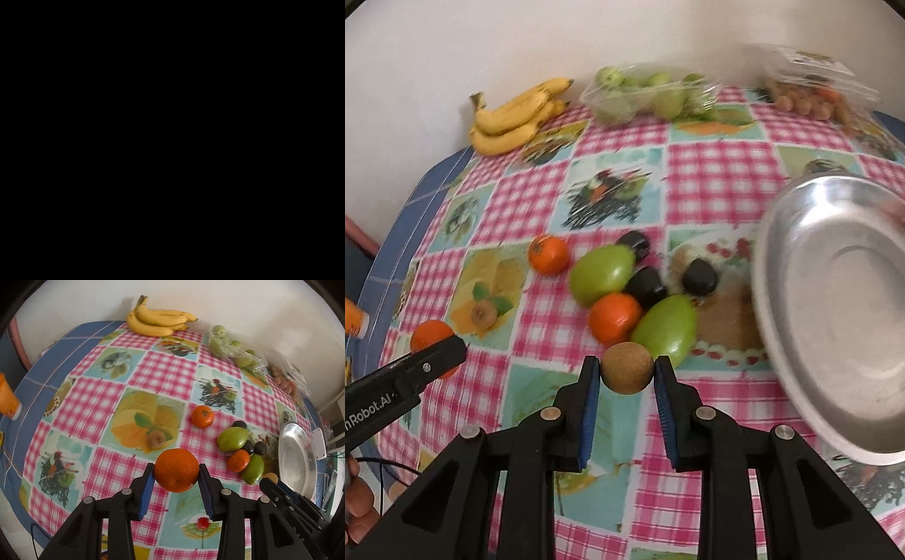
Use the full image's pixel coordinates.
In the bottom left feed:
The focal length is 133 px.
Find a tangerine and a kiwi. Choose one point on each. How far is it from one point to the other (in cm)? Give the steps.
Tangerine: at (202, 416), depth ~ 19.4 cm
Kiwi: at (156, 439), depth ~ 17.5 cm
Difference across the image ~ 7.3 cm
Depth difference = 19.4 - 17.5 = 1.9 cm
Distance = sqrt(difference across the image**2 + depth difference**2) = sqrt(7.3**2 + 1.9**2) = 7.5 cm
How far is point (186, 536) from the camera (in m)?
0.145
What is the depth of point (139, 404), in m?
0.217
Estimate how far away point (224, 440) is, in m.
0.190
